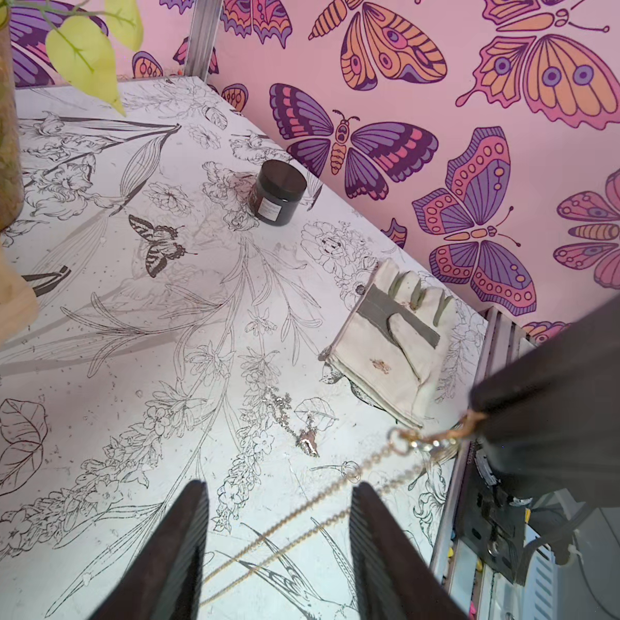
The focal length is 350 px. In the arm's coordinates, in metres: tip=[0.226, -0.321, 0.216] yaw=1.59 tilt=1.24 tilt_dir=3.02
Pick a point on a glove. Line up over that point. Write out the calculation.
Glove: pixel (387, 342)
Spot straight below the gripper: (170, 586)
Gap right in the image: about 0.225 m
Gap up in the image: about 0.244 m
Image right, in the arm's axes = (cos(yaw), sin(yaw)) = (cos(1.59), sin(1.59)) = (-0.019, 1.000)
Image up, in the arm's axes = (-sin(yaw), cos(yaw)) = (-1.000, -0.019)
Move = gap right * image right + gap up * image up = 0.225 * (-0.019, 1.000) + 0.244 * (-1.000, -0.019) = (-0.248, 0.220) m
Goal = tip + move = (0.226, -0.321) + (-0.248, 0.220) = (-0.022, -0.101) m
Length of the move = sqrt((-0.248)^2 + 0.220^2) = 0.332 m
Lined up before moving (within 0.02 m)? 0.332 >= 0.02, so no
